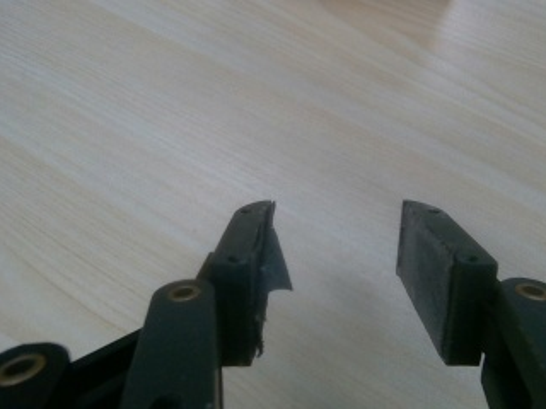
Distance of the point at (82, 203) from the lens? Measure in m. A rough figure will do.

about 0.16 m

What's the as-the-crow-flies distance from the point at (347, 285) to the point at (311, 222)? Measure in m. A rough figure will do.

about 0.03 m

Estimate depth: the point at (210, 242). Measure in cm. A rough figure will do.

about 15 cm

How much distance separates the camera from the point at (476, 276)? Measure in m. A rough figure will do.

about 0.07 m

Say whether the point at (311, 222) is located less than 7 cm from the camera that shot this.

no

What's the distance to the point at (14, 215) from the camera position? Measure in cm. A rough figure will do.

about 16 cm

